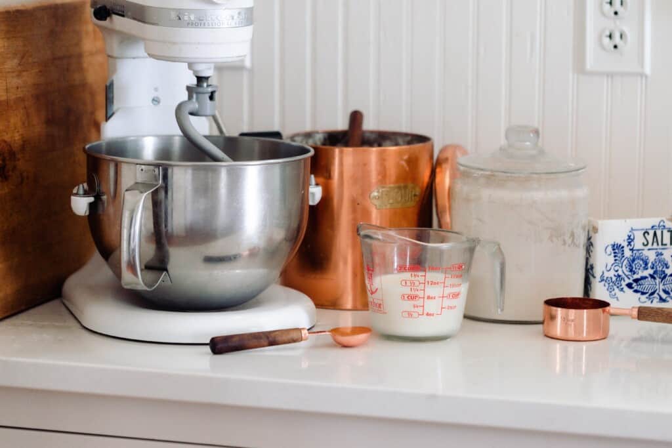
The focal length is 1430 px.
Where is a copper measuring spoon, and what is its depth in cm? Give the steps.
Position in the image: (286, 338)
Edge pixels: (210, 344), (369, 333)
Apparent size = sqrt((369 - 210)**2 + (344 - 333)**2) = 159 px
Real size ~ 16.2 cm
Depth = focal length * real size / apparent size = 1430 * 16.2 / 159 = 145.7 cm
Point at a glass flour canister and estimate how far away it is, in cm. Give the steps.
Position in the image: (516, 222)
Edge pixels: (507, 129), (541, 321)
Apparent size = sqrt((541 - 507)**2 + (321 - 129)**2) = 195 px
Real size ~ 21.1 cm
Depth = focal length * real size / apparent size = 1430 * 21.1 / 195 = 154.7 cm
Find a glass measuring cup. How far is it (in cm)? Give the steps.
Position in the image: (421, 279)
Edge pixels: (365, 280), (503, 279)
Apparent size = sqrt((503 - 365)**2 + (280 - 279)**2) = 138 px
Real size ~ 14.4 cm
Depth = focal length * real size / apparent size = 1430 * 14.4 / 138 = 149.2 cm
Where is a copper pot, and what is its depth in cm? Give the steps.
Position in the image: (354, 201)
Edge pixels: (311, 298), (397, 133)
Apparent size = sqrt((397 - 311)**2 + (298 - 133)**2) = 186 px
Real size ~ 20.9 cm
Depth = focal length * real size / apparent size = 1430 * 20.9 / 186 = 160.7 cm
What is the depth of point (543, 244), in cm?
154.2
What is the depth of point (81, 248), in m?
1.72
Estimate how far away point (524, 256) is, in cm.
154.4
